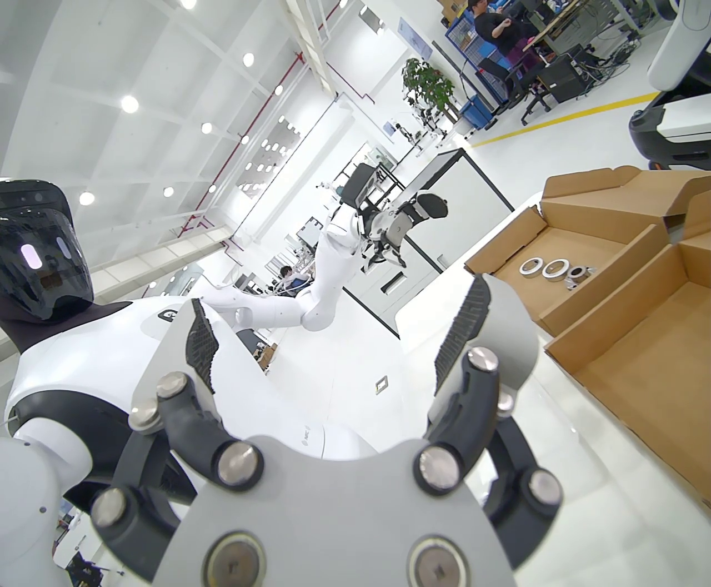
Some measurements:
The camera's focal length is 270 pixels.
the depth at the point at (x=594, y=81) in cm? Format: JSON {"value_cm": 244.4}
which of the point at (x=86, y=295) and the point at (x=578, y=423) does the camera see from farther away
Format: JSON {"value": "point at (x=86, y=295)"}
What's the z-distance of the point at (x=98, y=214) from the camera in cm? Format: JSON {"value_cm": 393.2}
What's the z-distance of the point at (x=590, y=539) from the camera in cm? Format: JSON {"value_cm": 23.1}
